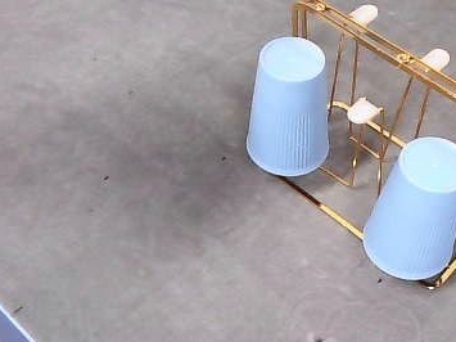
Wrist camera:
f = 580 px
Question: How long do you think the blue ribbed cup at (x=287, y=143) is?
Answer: 12.8 centimeters

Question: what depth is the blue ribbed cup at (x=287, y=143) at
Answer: 53.0 centimeters

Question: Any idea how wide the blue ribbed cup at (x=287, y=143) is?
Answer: 6.7 centimeters

